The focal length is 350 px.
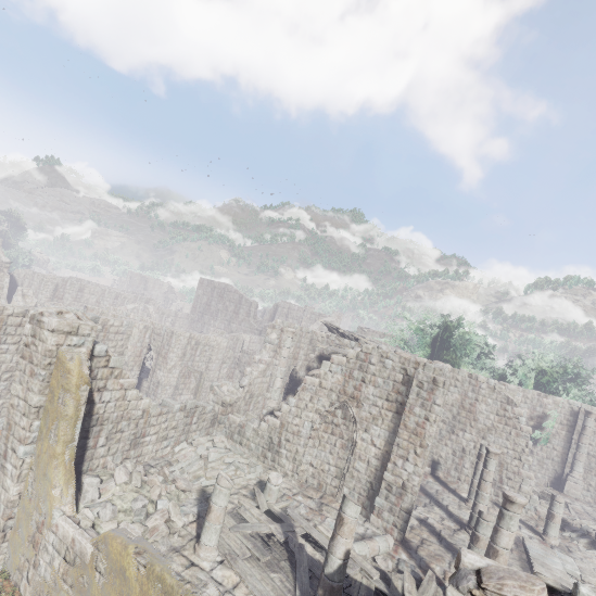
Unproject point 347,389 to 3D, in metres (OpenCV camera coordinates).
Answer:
(2.25, 4.23, 16.06)

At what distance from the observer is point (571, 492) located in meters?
26.8

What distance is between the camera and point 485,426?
22154mm

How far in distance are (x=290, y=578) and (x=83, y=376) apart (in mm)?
8299

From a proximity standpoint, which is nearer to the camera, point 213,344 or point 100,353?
point 100,353

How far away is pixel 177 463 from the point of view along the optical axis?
48.0 ft

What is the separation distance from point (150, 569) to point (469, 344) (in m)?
36.0

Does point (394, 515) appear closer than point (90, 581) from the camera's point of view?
No

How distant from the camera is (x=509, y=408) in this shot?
21.8 meters

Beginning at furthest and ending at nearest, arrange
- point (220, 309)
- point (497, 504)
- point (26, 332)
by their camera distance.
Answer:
point (220, 309) → point (497, 504) → point (26, 332)

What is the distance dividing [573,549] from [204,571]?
61.4 feet

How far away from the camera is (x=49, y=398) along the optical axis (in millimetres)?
9725

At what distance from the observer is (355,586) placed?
33.2ft

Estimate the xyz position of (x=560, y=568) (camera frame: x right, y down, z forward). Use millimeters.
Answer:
(10714, 11120, 14784)

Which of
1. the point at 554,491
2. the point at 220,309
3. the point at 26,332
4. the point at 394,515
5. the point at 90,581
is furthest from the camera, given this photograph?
the point at 220,309

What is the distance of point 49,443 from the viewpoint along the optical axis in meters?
9.43

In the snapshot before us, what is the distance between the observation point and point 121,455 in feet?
42.5

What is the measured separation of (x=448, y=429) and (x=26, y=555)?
22037 millimetres

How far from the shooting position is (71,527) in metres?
8.54

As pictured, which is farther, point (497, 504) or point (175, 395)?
point (175, 395)

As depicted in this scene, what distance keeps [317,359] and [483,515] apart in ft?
50.7

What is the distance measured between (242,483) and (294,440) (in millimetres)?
3138

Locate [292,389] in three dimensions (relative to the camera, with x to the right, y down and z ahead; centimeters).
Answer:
(-48, 697, 2623)
